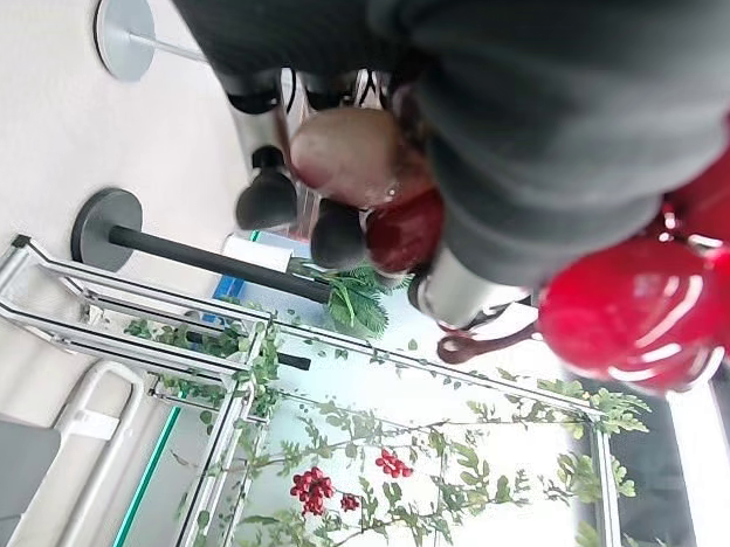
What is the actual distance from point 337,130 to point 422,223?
1.42 inches

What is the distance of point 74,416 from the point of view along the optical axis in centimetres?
109.4

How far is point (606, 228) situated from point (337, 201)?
7.6 centimetres

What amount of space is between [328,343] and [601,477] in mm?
749

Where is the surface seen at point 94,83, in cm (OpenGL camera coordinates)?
(-64.3, 45.0, -91.8)

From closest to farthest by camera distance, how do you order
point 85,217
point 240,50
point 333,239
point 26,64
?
point 240,50, point 333,239, point 26,64, point 85,217

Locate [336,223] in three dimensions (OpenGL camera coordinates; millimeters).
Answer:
(-9, 16, -120)

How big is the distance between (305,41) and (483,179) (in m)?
0.045

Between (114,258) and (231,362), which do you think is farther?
(114,258)

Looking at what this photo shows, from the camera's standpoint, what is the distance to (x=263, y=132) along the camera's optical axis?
0.406ft

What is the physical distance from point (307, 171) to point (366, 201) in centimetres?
2.0

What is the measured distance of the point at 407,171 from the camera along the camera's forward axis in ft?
0.341

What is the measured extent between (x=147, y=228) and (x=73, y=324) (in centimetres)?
58.5

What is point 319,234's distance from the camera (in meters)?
0.122

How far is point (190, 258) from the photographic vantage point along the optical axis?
1.263 m

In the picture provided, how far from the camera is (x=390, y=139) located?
10.3 cm

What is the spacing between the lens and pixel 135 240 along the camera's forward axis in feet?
3.712

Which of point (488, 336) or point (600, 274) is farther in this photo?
point (488, 336)

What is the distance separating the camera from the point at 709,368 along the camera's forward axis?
0.095 metres

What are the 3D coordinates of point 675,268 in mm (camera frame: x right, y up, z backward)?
(76, 1, -89)

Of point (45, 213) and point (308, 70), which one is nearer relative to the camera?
point (308, 70)

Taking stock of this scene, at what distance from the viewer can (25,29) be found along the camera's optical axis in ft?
2.349

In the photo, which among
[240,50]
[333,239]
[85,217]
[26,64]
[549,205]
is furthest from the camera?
[85,217]
